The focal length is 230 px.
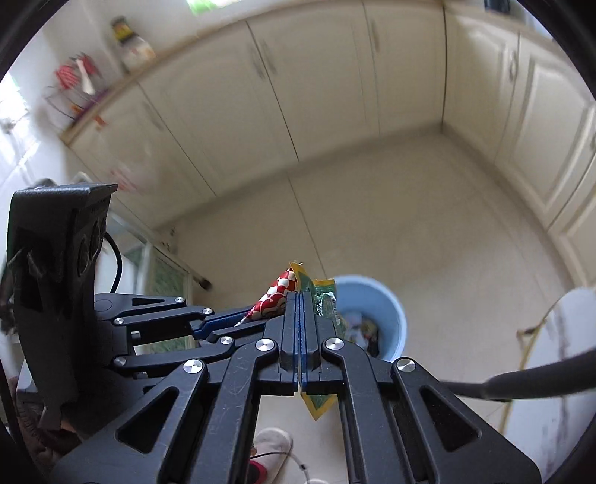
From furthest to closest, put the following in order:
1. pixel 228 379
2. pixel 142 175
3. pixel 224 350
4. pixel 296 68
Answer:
pixel 142 175
pixel 296 68
pixel 224 350
pixel 228 379

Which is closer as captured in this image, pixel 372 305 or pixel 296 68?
pixel 372 305

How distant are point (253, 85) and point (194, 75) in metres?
0.205

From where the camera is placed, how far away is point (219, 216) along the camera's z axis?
104.4 cm

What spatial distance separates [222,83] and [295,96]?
0.267 metres

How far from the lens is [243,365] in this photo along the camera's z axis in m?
0.069

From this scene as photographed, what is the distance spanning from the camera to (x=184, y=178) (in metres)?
0.865

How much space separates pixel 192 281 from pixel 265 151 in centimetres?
58.8

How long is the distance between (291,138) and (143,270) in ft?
2.385

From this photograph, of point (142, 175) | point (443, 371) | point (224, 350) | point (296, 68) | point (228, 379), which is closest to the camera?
point (228, 379)

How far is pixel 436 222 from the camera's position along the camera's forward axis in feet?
2.443

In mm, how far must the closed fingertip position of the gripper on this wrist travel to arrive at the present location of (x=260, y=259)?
747

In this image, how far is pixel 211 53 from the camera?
1.651 ft

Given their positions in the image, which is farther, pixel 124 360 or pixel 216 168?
pixel 216 168

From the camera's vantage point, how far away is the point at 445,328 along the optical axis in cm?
55.7

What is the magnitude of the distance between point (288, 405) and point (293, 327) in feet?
2.169

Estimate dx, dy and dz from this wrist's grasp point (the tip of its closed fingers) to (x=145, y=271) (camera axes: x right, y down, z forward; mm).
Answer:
(-432, 51, 430)

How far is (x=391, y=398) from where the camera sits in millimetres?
62

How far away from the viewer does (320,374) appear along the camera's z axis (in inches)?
2.78

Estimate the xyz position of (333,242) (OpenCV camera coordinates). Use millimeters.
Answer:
(141, 7, 823)

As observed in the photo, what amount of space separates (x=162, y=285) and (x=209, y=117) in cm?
59.2

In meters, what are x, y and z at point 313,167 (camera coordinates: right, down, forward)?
(0.086, -0.340, 1.024)

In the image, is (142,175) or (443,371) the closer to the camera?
(443,371)

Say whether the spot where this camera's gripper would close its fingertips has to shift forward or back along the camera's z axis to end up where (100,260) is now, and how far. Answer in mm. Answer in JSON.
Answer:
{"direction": "forward", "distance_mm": 293}

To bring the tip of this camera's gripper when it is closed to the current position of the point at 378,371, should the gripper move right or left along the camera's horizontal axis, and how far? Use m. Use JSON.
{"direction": "right", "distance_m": 0.029}

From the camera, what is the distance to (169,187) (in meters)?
0.871

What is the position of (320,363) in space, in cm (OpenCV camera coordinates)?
(1.0, 4.5, 7.6)
